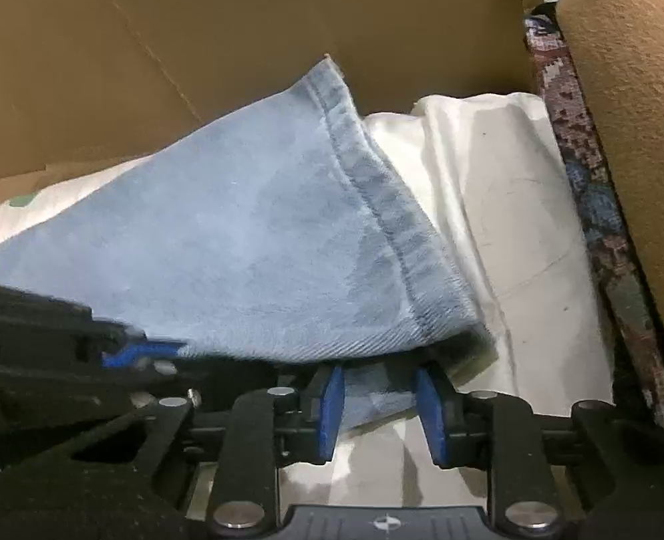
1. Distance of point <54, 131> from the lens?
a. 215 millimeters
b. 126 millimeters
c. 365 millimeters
c. 365 millimeters
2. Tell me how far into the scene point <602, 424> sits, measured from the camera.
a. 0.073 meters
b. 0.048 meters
a. 0.073 meters
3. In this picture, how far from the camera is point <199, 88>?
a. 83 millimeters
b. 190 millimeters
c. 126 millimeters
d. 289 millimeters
d. 289 millimeters
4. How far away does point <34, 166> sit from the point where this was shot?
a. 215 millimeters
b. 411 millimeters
b. 411 millimeters
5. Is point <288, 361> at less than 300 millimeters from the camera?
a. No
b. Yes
b. Yes
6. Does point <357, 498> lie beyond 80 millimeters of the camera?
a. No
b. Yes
b. Yes
